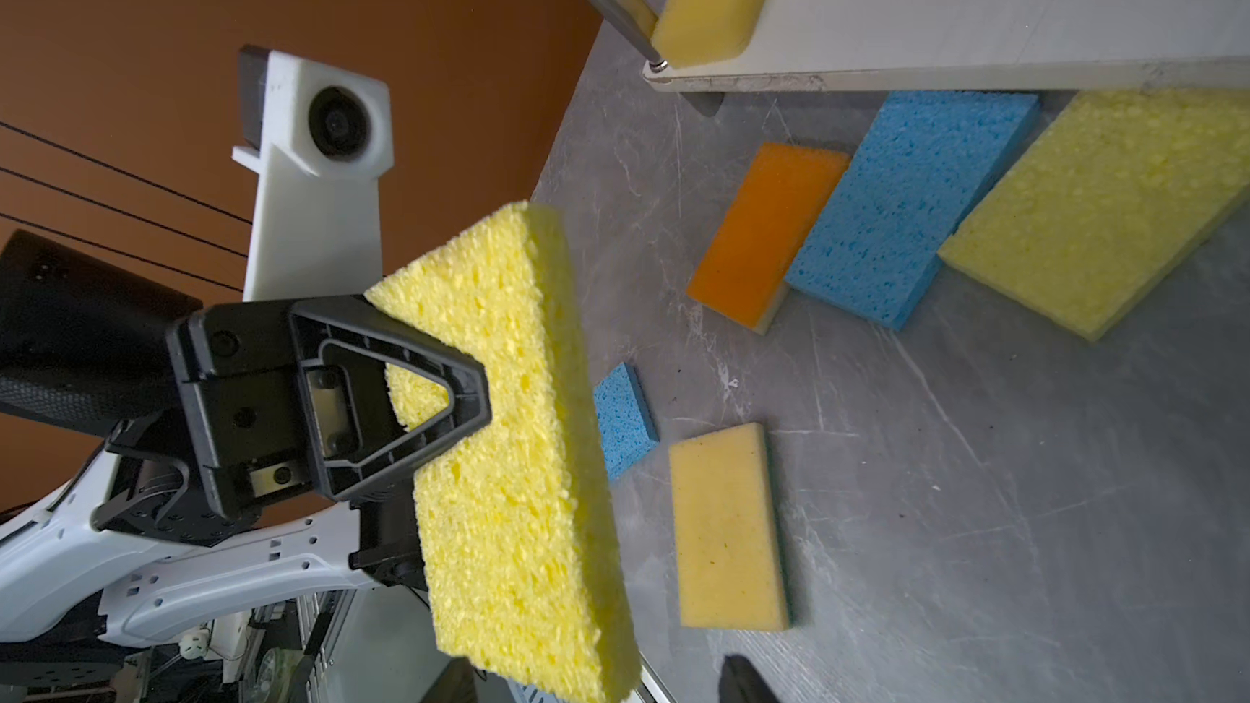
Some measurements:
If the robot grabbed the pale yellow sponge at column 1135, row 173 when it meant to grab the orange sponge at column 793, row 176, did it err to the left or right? right
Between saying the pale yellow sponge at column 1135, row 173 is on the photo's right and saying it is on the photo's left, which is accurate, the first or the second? the first
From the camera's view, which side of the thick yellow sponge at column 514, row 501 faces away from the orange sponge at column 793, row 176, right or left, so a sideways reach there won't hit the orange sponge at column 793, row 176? left
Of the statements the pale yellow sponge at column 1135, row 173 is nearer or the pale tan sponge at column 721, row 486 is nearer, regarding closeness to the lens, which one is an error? the pale tan sponge is nearer
